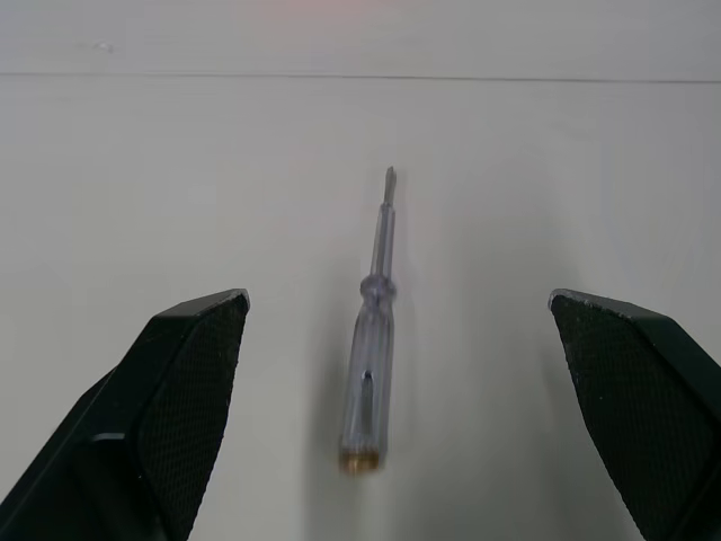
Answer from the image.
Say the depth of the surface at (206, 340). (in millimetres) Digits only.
77
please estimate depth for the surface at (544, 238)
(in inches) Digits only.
7.2
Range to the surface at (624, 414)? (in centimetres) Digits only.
7.4
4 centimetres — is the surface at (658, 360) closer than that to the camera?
No.
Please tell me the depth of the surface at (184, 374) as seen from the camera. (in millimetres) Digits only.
68
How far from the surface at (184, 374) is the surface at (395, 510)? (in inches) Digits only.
3.4
